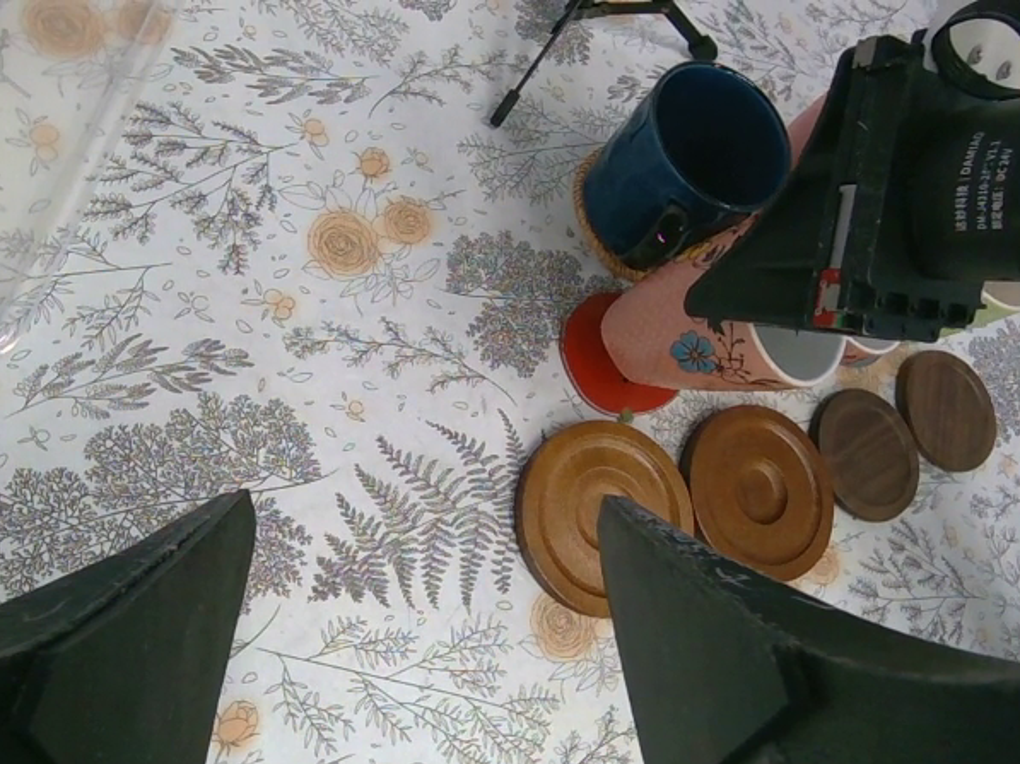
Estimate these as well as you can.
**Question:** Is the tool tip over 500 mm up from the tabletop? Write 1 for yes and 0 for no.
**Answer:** 0

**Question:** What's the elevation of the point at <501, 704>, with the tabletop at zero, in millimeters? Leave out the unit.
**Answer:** 0

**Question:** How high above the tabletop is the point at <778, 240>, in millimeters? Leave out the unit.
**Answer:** 158

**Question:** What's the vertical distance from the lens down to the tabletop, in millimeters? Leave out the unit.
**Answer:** 365

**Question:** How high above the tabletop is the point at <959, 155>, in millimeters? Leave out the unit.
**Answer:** 229

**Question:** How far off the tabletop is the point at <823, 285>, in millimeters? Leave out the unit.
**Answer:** 185

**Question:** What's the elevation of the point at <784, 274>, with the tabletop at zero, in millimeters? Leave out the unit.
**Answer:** 158

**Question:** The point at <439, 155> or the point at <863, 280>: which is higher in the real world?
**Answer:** point at <863, 280>

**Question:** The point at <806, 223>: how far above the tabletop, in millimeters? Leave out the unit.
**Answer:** 171

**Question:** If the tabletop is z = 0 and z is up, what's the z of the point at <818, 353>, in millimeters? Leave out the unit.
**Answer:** 115

